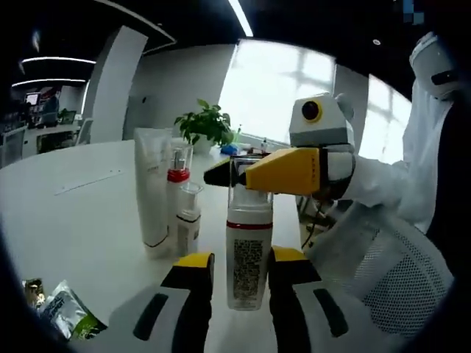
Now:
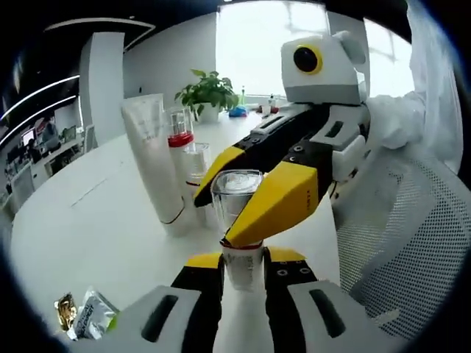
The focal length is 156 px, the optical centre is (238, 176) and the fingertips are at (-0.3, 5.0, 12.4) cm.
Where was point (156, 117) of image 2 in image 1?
[162, 151]
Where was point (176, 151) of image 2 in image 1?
[173, 185]
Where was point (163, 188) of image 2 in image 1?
[154, 215]
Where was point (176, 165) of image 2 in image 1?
[169, 197]
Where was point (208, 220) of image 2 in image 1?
[189, 250]
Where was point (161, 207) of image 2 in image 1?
[148, 231]
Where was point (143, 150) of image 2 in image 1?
[145, 178]
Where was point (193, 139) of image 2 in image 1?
[189, 177]
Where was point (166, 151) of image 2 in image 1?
[164, 183]
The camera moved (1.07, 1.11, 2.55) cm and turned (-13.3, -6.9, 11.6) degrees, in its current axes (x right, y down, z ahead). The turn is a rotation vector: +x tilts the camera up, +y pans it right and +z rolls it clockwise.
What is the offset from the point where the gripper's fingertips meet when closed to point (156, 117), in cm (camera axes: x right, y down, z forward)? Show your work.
Same point in image 1: (162, 151)
Lens distortion: too large to triangulate
Estimated depth ≈ 14.1 cm
Right of the camera ≈ -8.7 cm
Down from the camera ≈ -6.3 cm
Offset = (right, down, depth) − fingertips = (-8.7, -6.3, 14.1) − (-0.3, 5.0, 12.4) = (-8.4, -11.3, 1.7) cm
Would closing now pinch that exact spot? no
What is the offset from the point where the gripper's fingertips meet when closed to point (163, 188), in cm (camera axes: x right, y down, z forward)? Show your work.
Same point in image 1: (154, 215)
Lens distortion: too large to triangulate
Estimated depth ≈ 16.3 cm
Right of the camera ≈ -8.6 cm
Down from the camera ≈ 1.4 cm
Offset = (right, down, depth) − fingertips = (-8.6, 1.4, 16.3) − (-0.3, 5.0, 12.4) = (-8.3, -3.6, 3.9) cm
Would closing now pinch that exact spot? no
